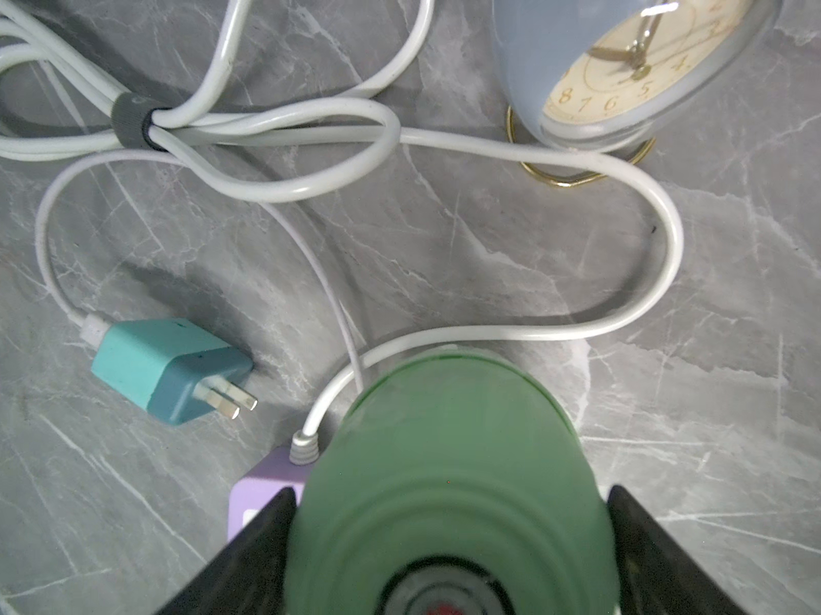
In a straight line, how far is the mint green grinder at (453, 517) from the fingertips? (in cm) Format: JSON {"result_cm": 3.4}
